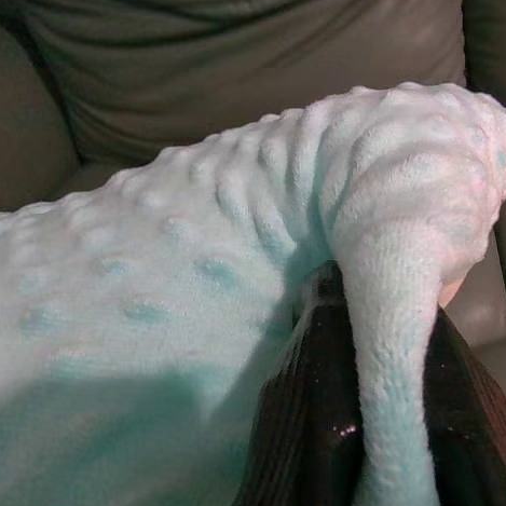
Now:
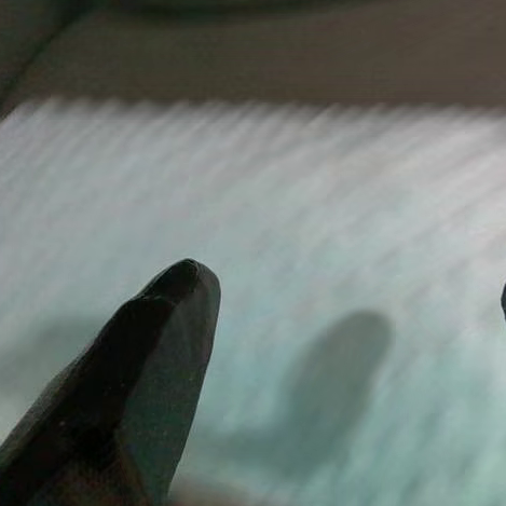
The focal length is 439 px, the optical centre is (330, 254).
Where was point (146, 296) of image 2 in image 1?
on the gripper
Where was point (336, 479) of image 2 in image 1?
out of view
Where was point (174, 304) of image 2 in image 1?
on the gripper
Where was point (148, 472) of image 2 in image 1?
on the gripper
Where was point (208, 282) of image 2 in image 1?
on the gripper
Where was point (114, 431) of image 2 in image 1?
on the gripper
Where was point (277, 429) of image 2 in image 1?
out of view
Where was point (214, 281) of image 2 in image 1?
on the gripper
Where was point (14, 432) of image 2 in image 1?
on the gripper
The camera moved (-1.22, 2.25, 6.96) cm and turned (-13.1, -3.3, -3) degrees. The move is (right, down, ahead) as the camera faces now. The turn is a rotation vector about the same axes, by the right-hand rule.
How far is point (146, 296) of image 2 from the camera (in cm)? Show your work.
Same point in image 1: it moves with the camera, so can't triangulate
Estimated depth ≈ 8.1 cm
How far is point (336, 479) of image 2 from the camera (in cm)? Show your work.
Same point in image 1: out of view, so can't triangulate
Estimated depth ≈ 15.2 cm
